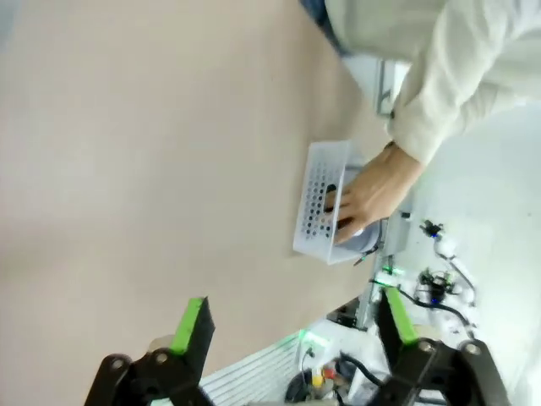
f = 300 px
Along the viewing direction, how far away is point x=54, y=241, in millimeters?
The camera is 196 millimeters from point x=54, y=241.
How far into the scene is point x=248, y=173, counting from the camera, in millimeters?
Roughly 397 millimeters.
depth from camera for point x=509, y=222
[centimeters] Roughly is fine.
About 311 centimeters from the camera.
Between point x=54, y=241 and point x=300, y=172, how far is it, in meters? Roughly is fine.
Just about 0.40 meters.
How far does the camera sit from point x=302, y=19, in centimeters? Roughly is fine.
Somewhere near 44 centimeters.
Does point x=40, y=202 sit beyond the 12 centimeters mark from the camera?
yes
